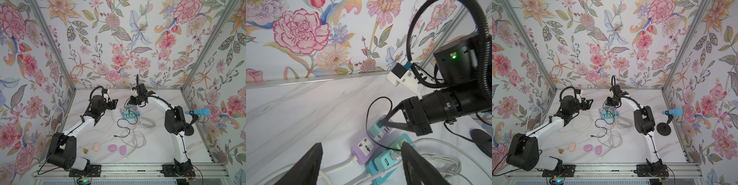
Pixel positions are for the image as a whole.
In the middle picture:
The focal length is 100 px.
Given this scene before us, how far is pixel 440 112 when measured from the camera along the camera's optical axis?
19.2 centimetres

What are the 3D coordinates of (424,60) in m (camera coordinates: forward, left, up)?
(0.762, -0.391, 0.213)

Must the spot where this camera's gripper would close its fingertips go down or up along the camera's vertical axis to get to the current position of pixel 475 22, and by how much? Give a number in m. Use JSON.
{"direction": "up", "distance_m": 0.125}

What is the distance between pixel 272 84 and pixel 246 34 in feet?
0.492

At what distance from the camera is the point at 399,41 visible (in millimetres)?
529

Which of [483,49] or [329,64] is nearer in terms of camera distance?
[483,49]

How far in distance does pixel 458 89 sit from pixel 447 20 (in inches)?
24.58

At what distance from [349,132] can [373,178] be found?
126 millimetres

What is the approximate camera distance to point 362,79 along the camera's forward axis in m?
0.496

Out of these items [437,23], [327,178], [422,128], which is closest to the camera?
[422,128]

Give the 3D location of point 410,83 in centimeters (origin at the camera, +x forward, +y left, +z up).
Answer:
(22.2, -8.5, 1.8)

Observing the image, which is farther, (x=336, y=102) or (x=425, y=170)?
(x=336, y=102)

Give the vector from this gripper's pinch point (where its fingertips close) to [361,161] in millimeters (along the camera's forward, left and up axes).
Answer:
(160, 13, -109)

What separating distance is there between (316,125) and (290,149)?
77 mm

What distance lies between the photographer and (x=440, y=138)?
41.8 cm

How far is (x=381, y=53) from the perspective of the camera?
20.68 inches

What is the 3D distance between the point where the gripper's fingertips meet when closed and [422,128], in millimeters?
144

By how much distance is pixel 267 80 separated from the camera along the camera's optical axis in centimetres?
35.1

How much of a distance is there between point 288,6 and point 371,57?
349 mm

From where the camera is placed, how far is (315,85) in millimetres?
386

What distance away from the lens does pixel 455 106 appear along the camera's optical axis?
0.600ft

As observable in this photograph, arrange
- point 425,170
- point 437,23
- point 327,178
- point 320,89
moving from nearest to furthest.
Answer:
point 425,170 < point 327,178 < point 320,89 < point 437,23

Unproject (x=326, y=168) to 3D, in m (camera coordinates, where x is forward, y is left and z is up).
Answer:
(0.244, 0.103, -0.170)

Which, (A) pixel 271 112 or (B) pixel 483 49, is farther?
(A) pixel 271 112

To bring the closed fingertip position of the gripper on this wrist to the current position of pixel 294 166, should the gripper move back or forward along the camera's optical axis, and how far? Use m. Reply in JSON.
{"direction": "back", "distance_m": 0.032}

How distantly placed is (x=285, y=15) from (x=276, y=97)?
0.738 ft

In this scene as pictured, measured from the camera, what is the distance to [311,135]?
0.277 m
